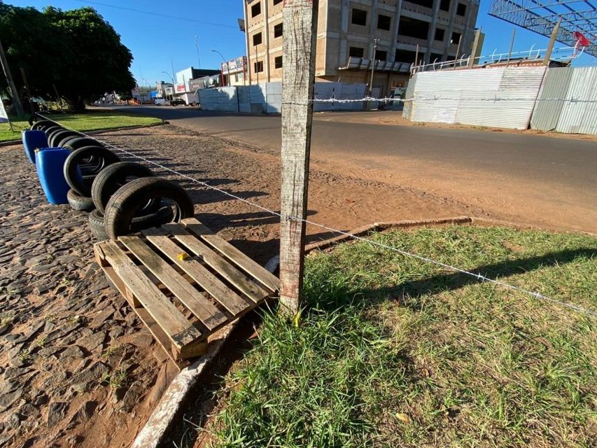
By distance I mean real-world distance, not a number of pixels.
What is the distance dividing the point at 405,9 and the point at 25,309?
5159 cm

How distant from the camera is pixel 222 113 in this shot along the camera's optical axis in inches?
1373

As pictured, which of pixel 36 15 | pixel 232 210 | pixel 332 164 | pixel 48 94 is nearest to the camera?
pixel 232 210

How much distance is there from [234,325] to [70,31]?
39.8 m

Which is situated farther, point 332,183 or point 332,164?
point 332,164

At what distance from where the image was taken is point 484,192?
605 cm

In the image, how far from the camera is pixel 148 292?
2217 mm

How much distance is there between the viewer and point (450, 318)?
95.5 inches

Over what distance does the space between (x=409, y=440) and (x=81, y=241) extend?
4.11 meters

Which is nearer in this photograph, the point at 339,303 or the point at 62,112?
the point at 339,303

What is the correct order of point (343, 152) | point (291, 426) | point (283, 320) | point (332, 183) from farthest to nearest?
1. point (343, 152)
2. point (332, 183)
3. point (283, 320)
4. point (291, 426)

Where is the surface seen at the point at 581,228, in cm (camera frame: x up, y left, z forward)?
(-6, -402, 446)

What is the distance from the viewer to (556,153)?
10.2 meters

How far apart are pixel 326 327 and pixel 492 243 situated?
103 inches

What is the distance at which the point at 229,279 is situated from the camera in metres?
2.48

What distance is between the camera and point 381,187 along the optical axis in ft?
20.6

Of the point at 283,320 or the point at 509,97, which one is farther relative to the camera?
the point at 509,97

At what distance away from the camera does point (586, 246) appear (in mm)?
3617

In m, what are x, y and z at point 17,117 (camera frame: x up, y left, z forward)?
(7.39, 19.58, 20.07)

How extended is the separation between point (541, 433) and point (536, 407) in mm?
156

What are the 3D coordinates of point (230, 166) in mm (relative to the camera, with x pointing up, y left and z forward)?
(1528, 1835, 7972)

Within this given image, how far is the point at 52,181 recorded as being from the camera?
15.2 feet

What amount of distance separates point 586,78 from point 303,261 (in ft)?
63.8
